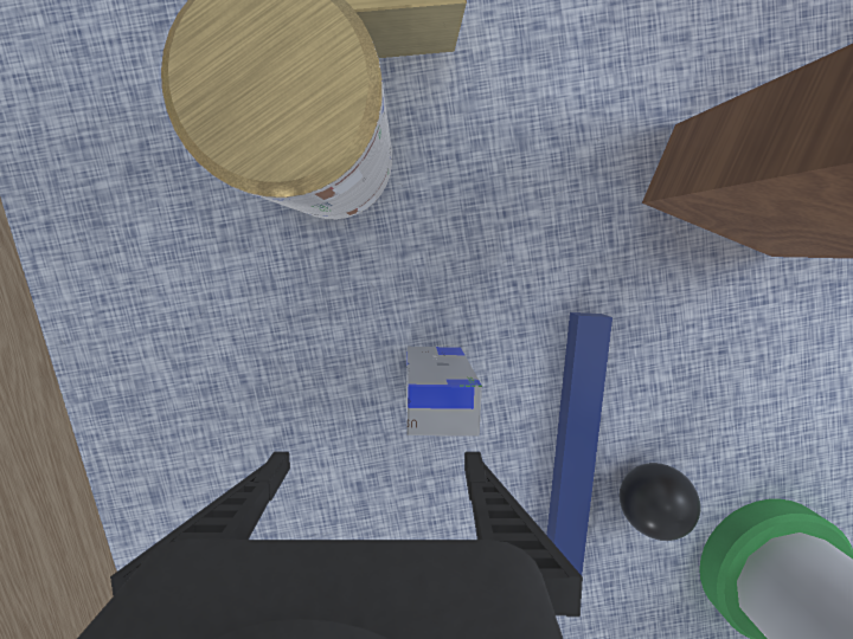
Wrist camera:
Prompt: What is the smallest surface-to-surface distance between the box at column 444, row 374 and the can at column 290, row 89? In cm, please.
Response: 8 centimetres

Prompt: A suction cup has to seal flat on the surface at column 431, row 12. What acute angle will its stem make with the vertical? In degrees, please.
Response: 90 deg

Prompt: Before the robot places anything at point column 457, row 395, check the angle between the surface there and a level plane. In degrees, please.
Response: 0 deg

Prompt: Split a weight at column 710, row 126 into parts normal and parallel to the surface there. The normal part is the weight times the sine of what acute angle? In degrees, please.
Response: 0 deg

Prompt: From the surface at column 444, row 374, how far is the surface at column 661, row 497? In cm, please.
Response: 15 centimetres

